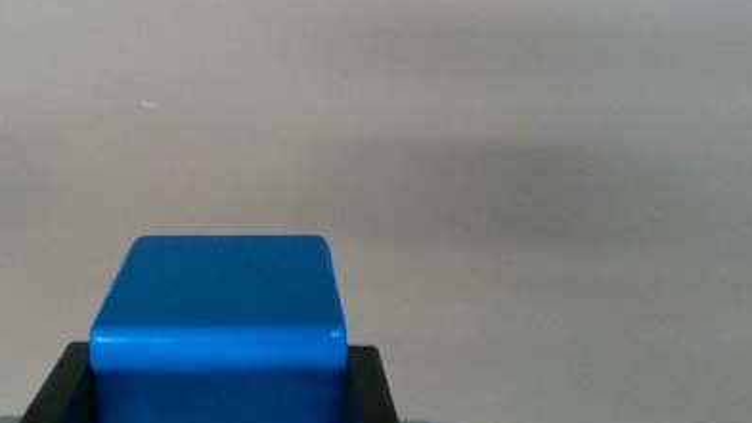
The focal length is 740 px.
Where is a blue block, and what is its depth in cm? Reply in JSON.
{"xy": [217, 395], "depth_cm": 14.0}
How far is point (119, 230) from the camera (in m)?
0.44
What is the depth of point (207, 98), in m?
0.42
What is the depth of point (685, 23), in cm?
41.1
